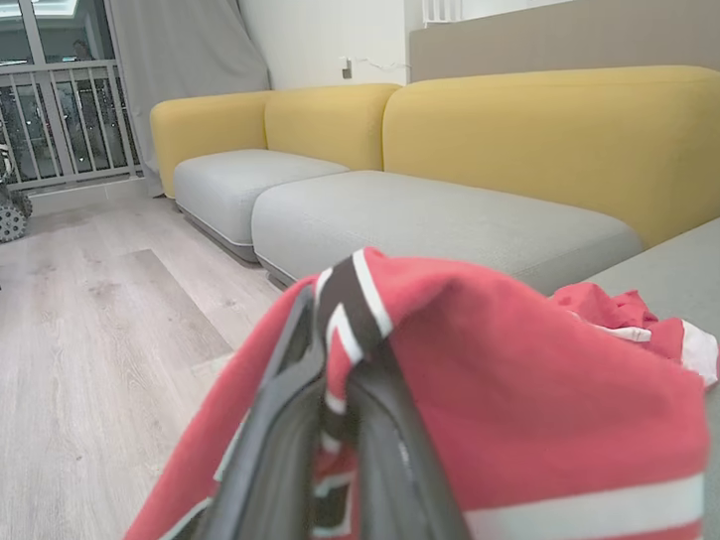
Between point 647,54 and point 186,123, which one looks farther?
point 186,123

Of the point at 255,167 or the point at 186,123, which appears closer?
the point at 255,167

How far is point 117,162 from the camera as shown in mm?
3587

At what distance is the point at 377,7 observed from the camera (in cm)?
230.6

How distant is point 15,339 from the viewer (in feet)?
5.03

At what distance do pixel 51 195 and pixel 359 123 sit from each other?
2411mm

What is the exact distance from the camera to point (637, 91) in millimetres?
1118

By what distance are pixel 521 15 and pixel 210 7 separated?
2.52m

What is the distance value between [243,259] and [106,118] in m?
2.24

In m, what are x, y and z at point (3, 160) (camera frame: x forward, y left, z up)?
(2.701, 2.089, 0.641)

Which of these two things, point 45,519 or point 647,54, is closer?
point 45,519

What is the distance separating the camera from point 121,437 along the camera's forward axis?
107.7 centimetres

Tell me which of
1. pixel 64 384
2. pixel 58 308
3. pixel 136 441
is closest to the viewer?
pixel 136 441

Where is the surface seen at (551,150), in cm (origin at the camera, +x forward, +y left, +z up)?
(132.9, -52.6, 33.1)

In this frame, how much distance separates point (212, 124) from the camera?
2.80 m

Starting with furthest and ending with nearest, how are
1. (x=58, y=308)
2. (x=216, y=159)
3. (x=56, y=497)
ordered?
(x=216, y=159) > (x=58, y=308) > (x=56, y=497)

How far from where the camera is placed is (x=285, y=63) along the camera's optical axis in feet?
10.53

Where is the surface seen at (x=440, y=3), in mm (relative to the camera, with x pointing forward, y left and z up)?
(2229, -380, 1269)

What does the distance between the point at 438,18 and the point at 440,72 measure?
0.39m

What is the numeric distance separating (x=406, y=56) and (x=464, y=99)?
80.0cm

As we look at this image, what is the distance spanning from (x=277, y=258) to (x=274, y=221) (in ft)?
0.42

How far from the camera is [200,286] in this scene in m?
1.84

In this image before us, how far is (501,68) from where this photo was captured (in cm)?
175.3
